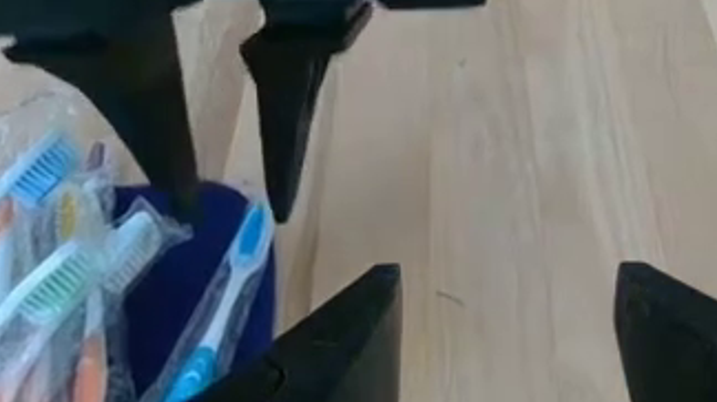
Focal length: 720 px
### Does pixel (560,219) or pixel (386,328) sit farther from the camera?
pixel (560,219)

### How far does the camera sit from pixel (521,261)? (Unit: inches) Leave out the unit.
11.0

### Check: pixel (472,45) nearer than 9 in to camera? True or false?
False

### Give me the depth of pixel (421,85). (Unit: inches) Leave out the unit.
13.6

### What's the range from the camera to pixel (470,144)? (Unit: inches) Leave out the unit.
12.6

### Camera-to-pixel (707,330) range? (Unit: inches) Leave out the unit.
3.0

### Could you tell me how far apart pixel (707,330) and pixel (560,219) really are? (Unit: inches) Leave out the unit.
8.5

